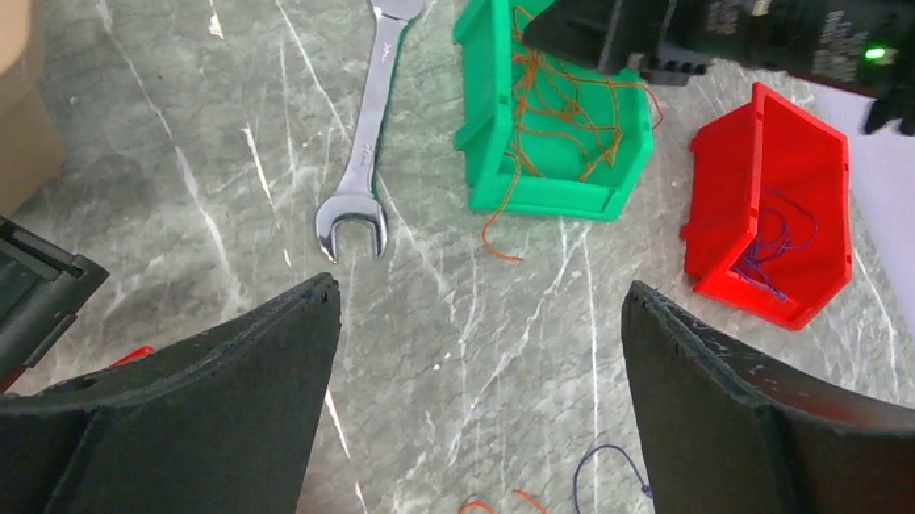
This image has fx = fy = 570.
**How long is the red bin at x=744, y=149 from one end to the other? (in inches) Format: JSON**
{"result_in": 7.8}

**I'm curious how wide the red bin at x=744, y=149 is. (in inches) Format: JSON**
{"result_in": 5.2}

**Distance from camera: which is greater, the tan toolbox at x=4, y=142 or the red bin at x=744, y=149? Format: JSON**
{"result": "red bin"}

